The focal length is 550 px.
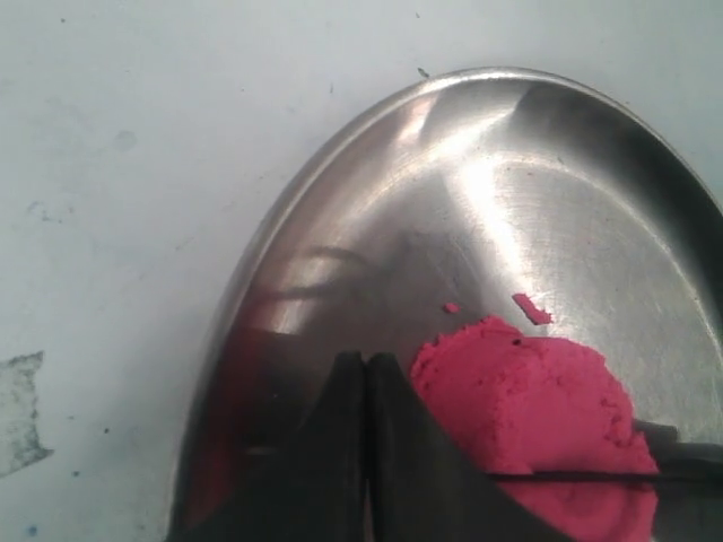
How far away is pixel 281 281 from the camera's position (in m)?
0.128

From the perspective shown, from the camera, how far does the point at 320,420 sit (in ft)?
0.287

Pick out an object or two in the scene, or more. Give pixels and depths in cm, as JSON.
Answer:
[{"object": "steel plate", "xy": [339, 192], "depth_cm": 14.2}, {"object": "pink dough", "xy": [532, 411], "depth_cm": 13.3}]

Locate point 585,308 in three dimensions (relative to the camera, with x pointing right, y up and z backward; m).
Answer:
(0.079, -0.022, -0.196)

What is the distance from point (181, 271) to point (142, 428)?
34 mm

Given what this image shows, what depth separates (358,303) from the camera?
14.6 cm

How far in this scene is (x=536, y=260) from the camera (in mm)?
187

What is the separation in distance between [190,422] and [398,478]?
58mm

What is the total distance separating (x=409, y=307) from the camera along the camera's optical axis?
0.156m

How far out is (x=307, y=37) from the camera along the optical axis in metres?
0.160

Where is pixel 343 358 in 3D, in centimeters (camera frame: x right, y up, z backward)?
(-0.3, -2.2, -11.1)

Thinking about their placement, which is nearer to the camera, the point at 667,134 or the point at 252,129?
the point at 252,129

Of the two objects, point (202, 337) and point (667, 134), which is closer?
point (202, 337)

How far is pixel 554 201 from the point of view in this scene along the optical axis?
198mm

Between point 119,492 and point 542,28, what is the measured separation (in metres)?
0.211

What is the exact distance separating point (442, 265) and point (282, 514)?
110 millimetres

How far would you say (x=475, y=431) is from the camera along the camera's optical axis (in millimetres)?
128

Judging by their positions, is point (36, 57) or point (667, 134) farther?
point (667, 134)
